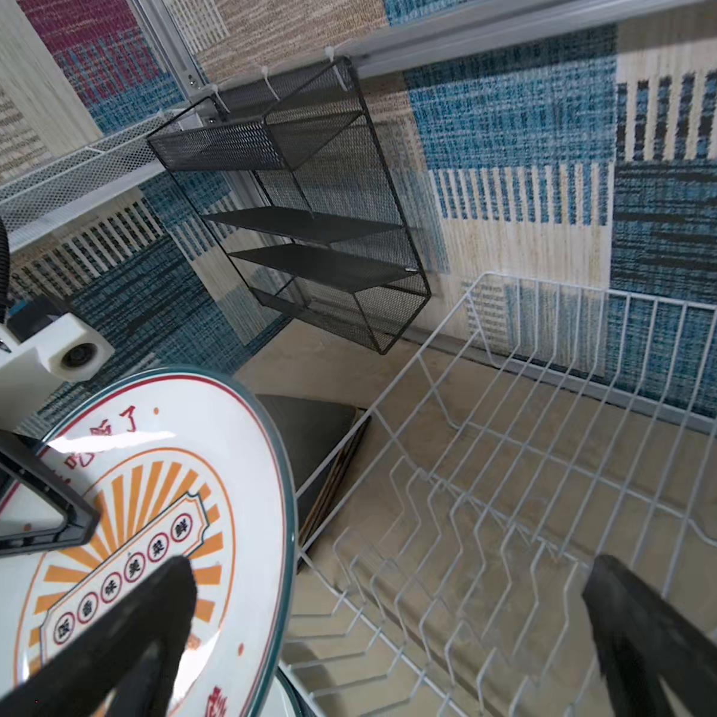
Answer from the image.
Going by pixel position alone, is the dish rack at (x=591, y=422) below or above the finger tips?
above
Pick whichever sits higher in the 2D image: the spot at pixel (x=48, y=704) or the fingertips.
the fingertips
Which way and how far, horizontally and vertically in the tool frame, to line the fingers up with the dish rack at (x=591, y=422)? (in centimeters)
right: 23.6 centimeters, down: 19.0 centimeters
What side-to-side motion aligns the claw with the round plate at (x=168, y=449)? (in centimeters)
left: 11.9 centimeters
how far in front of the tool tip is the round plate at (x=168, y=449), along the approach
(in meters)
approximately 0.113 meters
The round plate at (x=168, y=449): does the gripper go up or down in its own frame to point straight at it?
down
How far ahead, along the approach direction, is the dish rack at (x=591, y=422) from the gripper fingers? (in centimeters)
approximately 32.1 centimeters
